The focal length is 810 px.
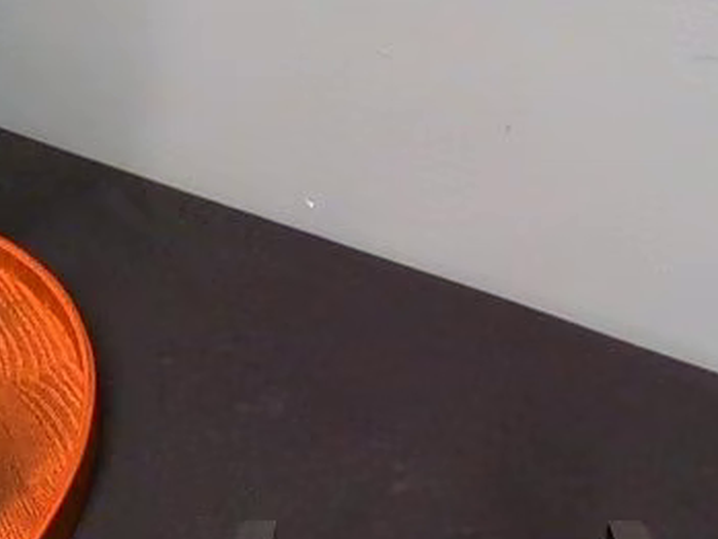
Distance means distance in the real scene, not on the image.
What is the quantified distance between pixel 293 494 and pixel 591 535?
0.355 feet

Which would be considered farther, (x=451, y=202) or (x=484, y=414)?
(x=451, y=202)

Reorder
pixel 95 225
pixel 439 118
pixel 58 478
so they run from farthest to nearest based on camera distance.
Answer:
1. pixel 95 225
2. pixel 439 118
3. pixel 58 478

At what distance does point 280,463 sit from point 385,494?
0.135ft

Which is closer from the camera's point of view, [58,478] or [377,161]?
[58,478]

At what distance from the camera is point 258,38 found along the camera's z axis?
0.42 meters

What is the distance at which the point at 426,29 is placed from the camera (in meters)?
0.38

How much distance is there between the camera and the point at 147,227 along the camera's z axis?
0.45 m

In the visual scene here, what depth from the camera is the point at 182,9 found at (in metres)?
0.43

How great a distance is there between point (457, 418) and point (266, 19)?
8.69 inches

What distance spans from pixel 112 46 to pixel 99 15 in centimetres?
1.7

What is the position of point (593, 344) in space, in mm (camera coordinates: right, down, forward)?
(113, 36, 384)

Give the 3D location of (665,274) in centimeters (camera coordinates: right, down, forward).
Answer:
(14.4, 0.2, 37.1)

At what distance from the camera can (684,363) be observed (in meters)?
0.38

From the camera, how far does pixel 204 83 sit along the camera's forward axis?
1.467 feet

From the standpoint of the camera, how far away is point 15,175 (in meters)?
0.48

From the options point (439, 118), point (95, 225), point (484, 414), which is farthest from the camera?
point (95, 225)

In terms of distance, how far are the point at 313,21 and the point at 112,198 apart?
0.16 metres

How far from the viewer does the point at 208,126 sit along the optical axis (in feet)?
1.50

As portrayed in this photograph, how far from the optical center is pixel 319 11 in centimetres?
39.7

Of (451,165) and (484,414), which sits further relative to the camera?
(451,165)

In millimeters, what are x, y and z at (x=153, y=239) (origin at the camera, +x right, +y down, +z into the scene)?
(-108, -15, 436)

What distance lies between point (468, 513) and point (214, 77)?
27.1 cm
